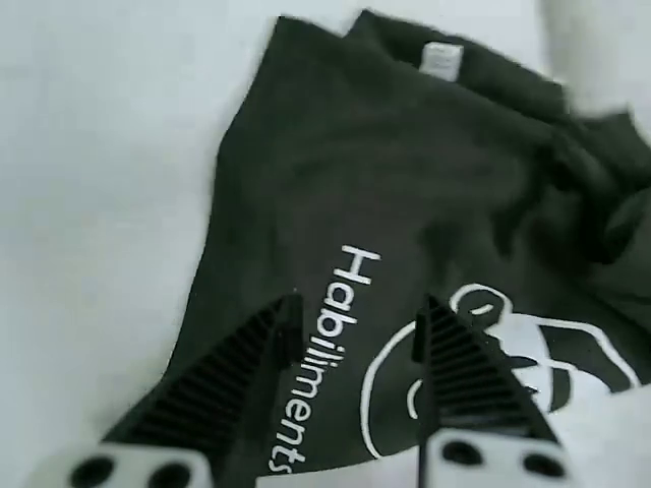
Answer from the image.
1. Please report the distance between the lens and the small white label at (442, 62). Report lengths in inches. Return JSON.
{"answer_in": 8.6}
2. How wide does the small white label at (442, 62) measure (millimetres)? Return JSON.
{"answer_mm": 18}
